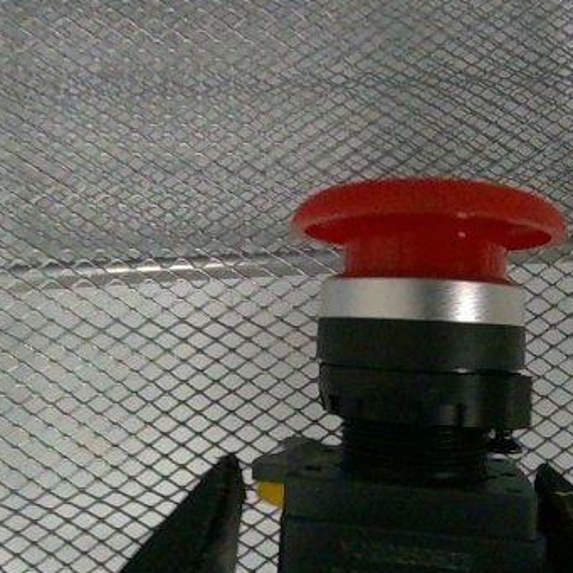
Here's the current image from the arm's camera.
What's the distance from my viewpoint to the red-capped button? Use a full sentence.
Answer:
The red-capped button lies at roughly 0.096 m from the camera.
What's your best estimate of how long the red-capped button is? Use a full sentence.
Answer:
The physical length of the red-capped button comes to roughly 0.042 m.
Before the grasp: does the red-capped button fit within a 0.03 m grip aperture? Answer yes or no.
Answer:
yes
